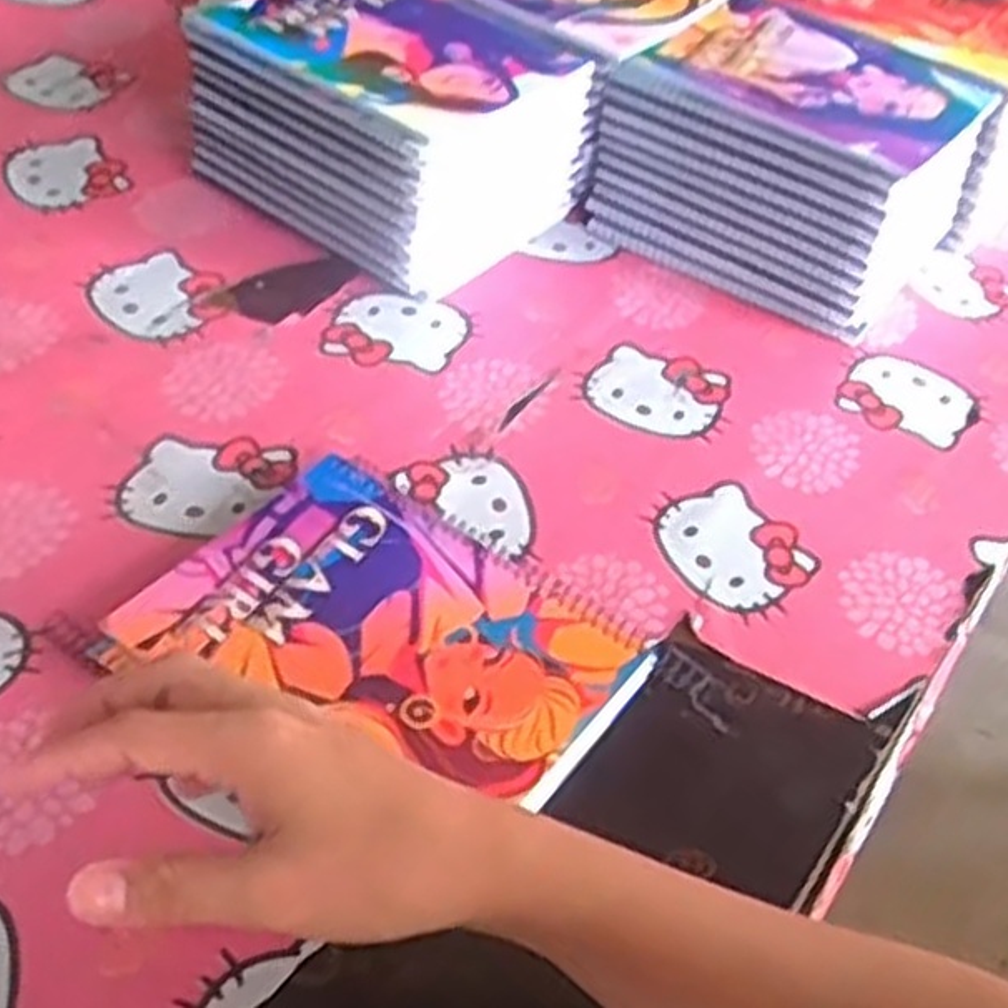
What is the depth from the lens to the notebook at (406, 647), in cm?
56.6
